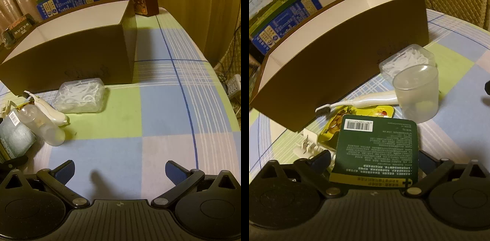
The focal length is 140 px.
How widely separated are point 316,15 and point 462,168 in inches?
17.71

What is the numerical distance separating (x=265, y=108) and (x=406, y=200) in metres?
0.235

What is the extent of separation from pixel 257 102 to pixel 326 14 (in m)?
0.312

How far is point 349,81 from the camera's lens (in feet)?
0.762

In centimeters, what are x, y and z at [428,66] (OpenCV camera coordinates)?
(6.1, -5.6, 12.6)

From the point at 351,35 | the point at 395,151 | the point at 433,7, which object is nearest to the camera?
the point at 395,151

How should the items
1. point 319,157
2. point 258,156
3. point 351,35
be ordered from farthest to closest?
point 258,156 → point 351,35 → point 319,157

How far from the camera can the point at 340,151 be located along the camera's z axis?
144 mm

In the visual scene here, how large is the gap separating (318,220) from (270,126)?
0.375 metres

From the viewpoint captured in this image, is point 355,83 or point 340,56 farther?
point 355,83

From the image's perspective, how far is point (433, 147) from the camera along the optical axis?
160 mm

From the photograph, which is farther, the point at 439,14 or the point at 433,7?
the point at 433,7

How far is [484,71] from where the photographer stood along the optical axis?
171 millimetres

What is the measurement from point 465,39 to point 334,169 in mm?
352

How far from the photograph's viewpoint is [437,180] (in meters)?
0.067

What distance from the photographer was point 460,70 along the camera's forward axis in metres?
0.190

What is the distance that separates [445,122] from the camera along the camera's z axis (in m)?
0.167

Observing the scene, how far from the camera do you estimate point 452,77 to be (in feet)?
0.628

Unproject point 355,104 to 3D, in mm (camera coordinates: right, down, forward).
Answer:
(-22, -25, 213)

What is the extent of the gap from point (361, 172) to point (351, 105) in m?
0.116

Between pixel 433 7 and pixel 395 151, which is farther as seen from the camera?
pixel 433 7

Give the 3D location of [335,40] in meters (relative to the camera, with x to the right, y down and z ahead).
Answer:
(-0.048, -0.110, 0.163)

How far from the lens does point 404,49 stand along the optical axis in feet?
0.714
